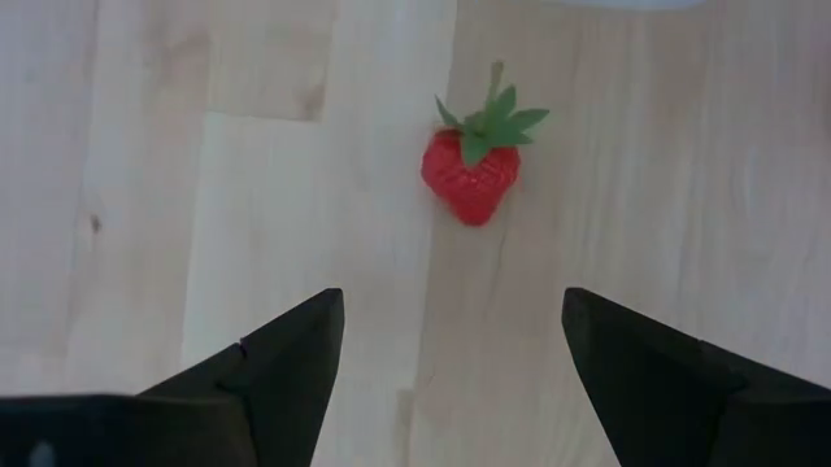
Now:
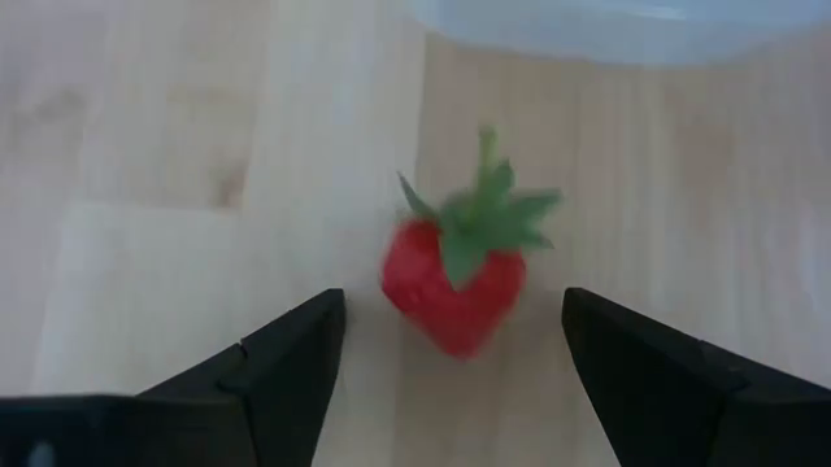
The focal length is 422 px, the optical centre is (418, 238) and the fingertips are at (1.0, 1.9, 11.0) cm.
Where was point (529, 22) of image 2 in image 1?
out of view
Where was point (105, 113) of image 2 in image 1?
[222, 48]
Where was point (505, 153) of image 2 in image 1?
[512, 80]
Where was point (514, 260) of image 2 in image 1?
[511, 153]
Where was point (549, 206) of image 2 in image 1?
[538, 121]
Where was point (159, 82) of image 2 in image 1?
[258, 23]
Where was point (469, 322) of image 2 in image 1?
[480, 197]
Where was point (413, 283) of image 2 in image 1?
[441, 169]
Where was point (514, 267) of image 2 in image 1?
[511, 158]
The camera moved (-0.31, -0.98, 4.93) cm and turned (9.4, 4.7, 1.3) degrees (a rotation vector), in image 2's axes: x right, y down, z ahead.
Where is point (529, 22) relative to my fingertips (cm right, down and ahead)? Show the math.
Match in image 1: out of view, so can't triangulate
Depth ≈ 12.8 cm
Right of the camera = (x − centre x) × depth ÷ focal length = (529 − 418) × 12.8 ÷ 422 = 3.4 cm
Down from the camera = (y − centre y) × depth ÷ focal length = (22 − 238) × 12.8 ÷ 422 = -6.6 cm
Offset = (right, down, depth) − fingertips = (3.4, -6.6, 12.8) − (1.0, 1.9, 11.0) = (2.4, -8.5, 1.8) cm
Between the fingers? no
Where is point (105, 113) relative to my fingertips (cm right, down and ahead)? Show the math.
Match in image 1: (222, 48)
Lens distortion: small
Without the rotation = (222, 48) rotated by (-9.4, -4.7, -1.3) degrees = (188, 125)
Shift in x = 188 − 105 = 83 px
Pixels from centre = 188 − 418 = -230 px
Depth = (focal length × move right − pixels from centre × move ahead) ÷ shift = (422 × (-0.31) − (-230) × 4.93) ÷ 83 = (-130.82 − (-1133.9)) ÷ 83 = 1003.08 ÷ 83 = 12.1 cm
Right of the camera = (x − centre x) × depth ÷ focal length = (105 − 418) × 12.1 ÷ 422 = -9.0 cm
Down from the camera = (y − centre y) × depth ÷ focal length = (113 − 238) × 12.1 ÷ 422 = -3.6 cm
Offset = (right, down, depth) − fingertips = (-9.0, -3.6, 12.1) − (1.0, 1.9, 11.0) = (-10.0, -5.5, 1.1) cm
Between the fingers? no
